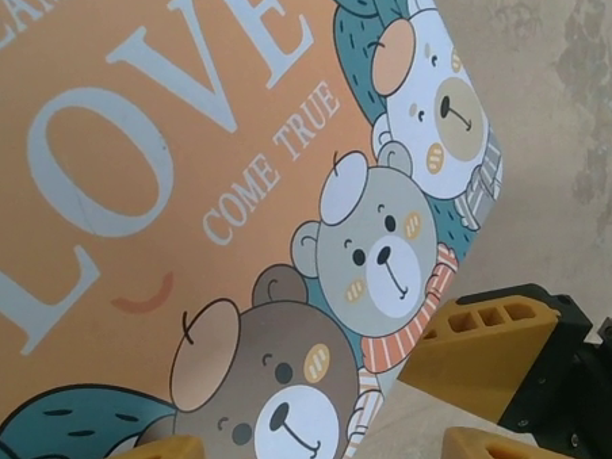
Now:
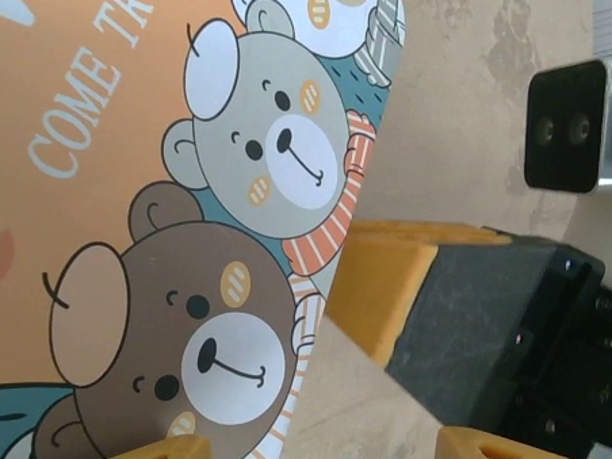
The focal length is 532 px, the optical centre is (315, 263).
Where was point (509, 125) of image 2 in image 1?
[578, 129]
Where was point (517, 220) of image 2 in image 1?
[584, 224]
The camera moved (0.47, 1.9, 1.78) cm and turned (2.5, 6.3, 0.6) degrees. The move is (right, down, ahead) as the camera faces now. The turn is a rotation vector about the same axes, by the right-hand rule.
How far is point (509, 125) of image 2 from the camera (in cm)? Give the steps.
Match in image 1: (578, 129)
Lens distortion: small
With the camera's turn undone = (578, 129) rotated by (-2.5, -6.3, -0.6) degrees = (505, 157)
Disparity in y = 157 − 125 = 32 px
Pixels from centre = 157 − 263 = -106 px
Depth = (focal length × move down − pixels from centre × move ahead) ÷ disparity = (532 × 1.9 − (-106) × 1.78) ÷ 32 = (1010.8 − (-188.68)) ÷ 32 = 1199.48 ÷ 32 = 37.5 cm
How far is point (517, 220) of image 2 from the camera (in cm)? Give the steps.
Match in image 1: (584, 224)
Lens distortion: small
With the camera's turn undone = (584, 224) rotated by (-2.5, -6.3, -0.6) degrees = (513, 246)
Disparity in y = 246 − 220 = 26 px
Pixels from centre = 246 − 263 = -17 px
Depth = (focal length × move down − pixels from centre × move ahead) ÷ disparity = (532 × 1.9 − (-17) × 1.78) ÷ 26 = (1010.8 − (-30.26)) ÷ 26 = 1041.06 ÷ 26 = 40.0 cm
